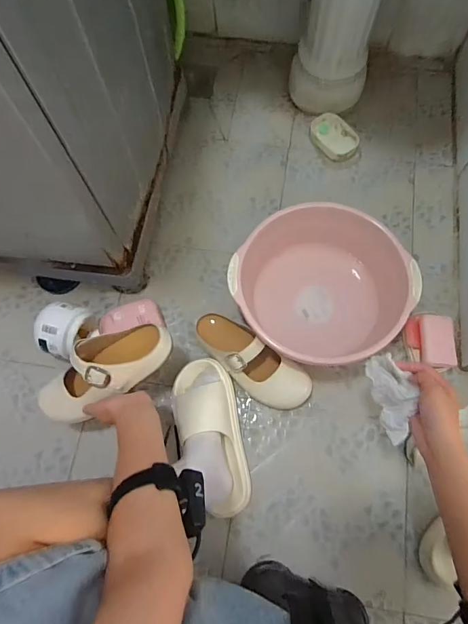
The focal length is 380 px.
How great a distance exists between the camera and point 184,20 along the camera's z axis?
2.776 ft

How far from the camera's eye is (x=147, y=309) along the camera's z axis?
0.753 meters

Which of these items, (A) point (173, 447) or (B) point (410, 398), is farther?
(A) point (173, 447)

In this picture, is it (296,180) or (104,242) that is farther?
(296,180)

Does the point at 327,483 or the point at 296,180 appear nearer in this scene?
the point at 327,483

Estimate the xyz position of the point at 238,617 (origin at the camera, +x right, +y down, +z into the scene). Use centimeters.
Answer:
(0.6, 32.3, 39.6)

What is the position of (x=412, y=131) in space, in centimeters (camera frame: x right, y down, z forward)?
(45.5, -46.0, 93.8)

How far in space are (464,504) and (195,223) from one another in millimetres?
702

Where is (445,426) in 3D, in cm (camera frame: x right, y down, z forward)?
(25.1, 13.6, 43.0)

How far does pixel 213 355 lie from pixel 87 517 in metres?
0.386

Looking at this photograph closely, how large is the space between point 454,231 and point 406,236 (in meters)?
0.115

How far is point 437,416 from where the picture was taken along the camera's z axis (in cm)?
44.1

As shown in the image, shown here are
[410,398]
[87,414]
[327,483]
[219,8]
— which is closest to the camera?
[410,398]

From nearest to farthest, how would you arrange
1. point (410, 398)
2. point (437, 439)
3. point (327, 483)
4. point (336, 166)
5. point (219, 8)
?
1. point (437, 439)
2. point (410, 398)
3. point (327, 483)
4. point (336, 166)
5. point (219, 8)

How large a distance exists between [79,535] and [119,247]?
47.0 centimetres

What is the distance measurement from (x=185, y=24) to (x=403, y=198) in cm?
62.7

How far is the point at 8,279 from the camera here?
82.6 centimetres

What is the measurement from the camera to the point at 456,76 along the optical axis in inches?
37.61

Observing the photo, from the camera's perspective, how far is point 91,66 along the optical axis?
49.6 centimetres

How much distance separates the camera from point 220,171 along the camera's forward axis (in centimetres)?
90.0

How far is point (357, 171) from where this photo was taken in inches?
34.40

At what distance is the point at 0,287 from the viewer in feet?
2.724

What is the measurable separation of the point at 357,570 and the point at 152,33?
1.006 m
